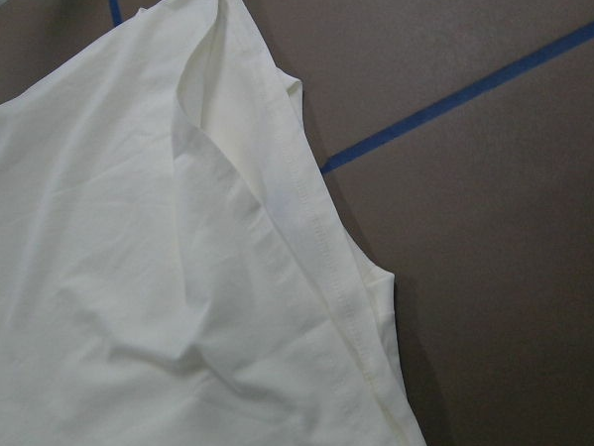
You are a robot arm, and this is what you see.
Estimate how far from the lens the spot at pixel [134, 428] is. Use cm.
31.5

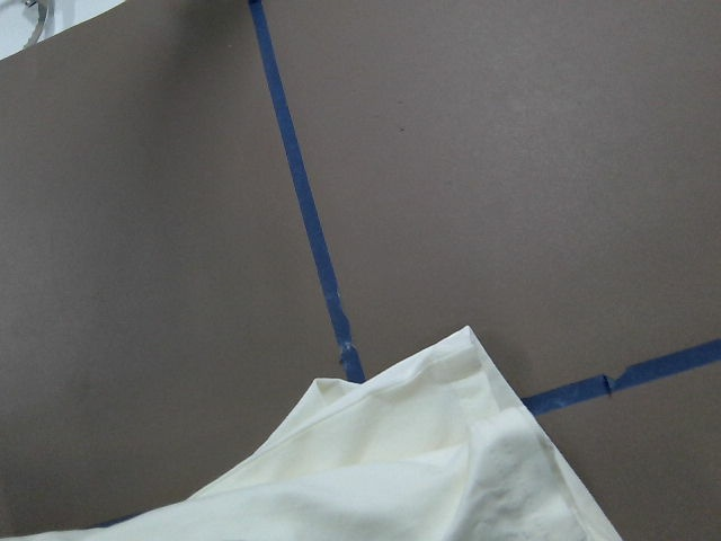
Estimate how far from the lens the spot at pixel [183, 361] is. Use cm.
32.9

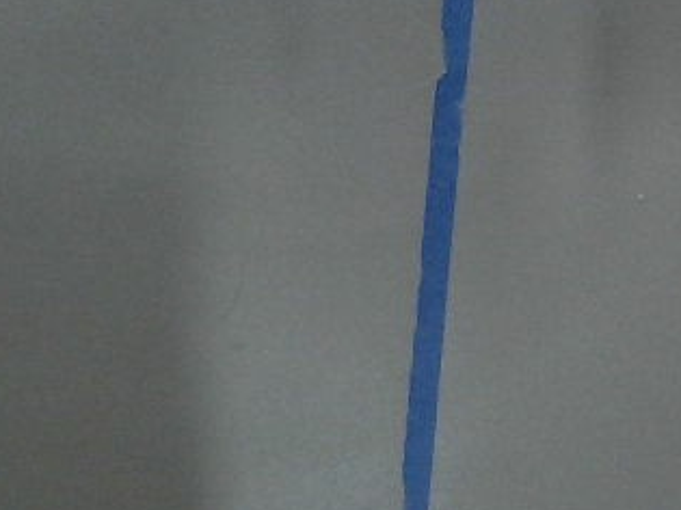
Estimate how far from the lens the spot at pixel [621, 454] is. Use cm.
33.5

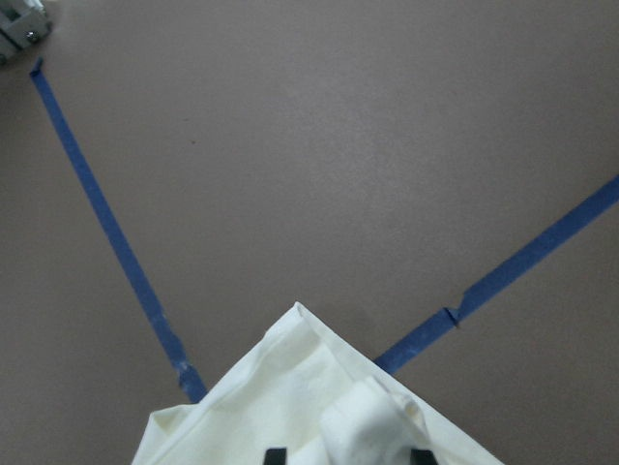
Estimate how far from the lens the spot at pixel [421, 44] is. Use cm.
28.8

